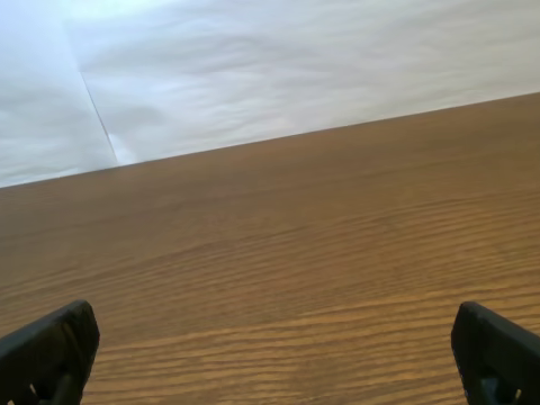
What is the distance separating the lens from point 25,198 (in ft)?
1.958

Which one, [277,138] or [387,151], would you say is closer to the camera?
[387,151]

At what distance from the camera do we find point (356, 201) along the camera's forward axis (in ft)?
1.461

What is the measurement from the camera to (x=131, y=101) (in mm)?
587

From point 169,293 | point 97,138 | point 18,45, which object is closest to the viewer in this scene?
point 169,293

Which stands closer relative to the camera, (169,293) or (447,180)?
(169,293)

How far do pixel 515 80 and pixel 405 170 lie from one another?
0.316 meters

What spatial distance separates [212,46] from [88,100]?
0.702ft

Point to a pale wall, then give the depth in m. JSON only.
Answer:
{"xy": [252, 68], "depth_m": 0.574}

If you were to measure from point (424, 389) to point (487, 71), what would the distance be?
0.560 metres

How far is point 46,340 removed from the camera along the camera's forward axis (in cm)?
8.1

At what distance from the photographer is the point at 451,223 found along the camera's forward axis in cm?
38.7

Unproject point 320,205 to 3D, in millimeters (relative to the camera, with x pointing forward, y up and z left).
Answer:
(450, -3, -61)

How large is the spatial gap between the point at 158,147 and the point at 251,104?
177 mm

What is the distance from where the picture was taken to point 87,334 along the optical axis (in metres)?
0.096

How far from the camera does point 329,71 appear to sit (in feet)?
1.919

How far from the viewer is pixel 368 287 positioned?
1.084ft

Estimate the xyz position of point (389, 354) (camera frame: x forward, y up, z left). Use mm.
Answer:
(272, -114, -90)
